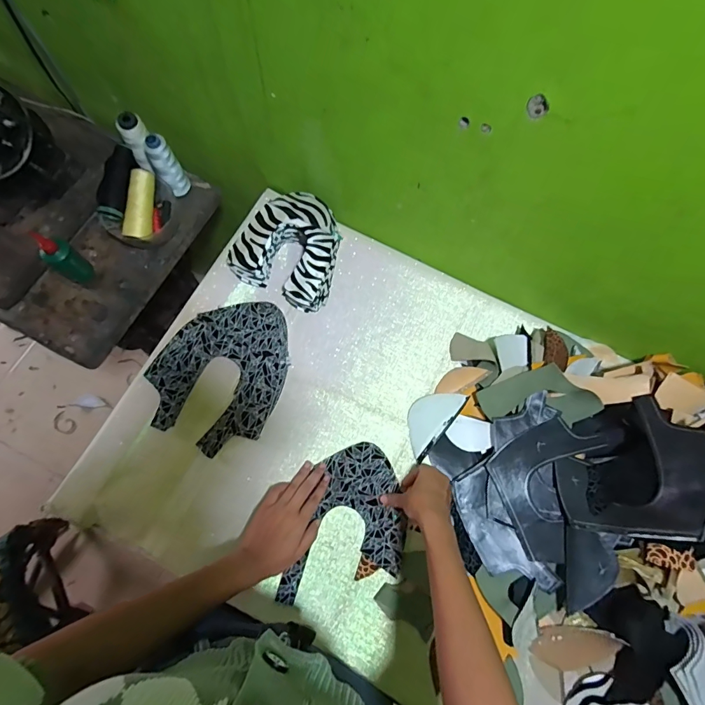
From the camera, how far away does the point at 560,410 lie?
598 mm

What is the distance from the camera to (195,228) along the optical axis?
2.448 feet

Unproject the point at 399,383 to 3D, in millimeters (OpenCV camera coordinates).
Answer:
(77, 51, 656)

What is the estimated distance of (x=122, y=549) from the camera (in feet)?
4.237

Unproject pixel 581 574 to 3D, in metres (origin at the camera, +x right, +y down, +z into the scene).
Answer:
(0.304, 0.295, 0.538)

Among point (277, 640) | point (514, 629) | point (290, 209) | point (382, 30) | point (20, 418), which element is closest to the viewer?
point (277, 640)

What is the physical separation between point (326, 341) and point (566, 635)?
1.778 ft

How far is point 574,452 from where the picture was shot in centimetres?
58.9

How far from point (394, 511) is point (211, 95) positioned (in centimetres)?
68.4

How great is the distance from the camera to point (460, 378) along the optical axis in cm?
65.4

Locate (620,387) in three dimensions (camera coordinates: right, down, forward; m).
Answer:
(0.380, 0.049, 0.574)

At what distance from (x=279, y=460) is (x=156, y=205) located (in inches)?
19.21

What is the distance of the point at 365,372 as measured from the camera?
65.9 centimetres

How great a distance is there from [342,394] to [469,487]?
0.779 feet

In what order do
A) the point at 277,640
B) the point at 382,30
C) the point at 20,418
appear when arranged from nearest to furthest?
the point at 277,640, the point at 382,30, the point at 20,418

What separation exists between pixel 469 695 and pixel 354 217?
2.099 feet

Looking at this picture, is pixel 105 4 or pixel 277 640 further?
pixel 105 4

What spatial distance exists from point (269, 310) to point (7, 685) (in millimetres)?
490

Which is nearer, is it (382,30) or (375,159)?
(382,30)

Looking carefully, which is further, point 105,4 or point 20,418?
point 20,418

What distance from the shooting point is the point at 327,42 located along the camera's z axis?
432mm

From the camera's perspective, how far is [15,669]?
26.9 cm

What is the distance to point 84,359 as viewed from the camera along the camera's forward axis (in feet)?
2.154
